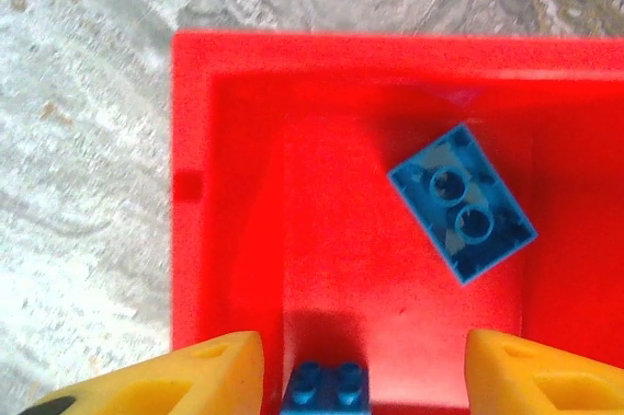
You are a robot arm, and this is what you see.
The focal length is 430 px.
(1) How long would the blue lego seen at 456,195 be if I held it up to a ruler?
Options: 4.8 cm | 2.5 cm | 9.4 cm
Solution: 4.8 cm
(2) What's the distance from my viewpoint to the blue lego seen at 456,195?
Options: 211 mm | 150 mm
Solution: 150 mm
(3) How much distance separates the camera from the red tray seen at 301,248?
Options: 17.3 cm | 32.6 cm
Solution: 17.3 cm
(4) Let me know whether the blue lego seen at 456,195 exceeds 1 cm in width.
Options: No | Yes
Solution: Yes
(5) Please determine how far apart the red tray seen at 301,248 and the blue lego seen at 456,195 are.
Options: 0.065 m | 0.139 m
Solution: 0.065 m
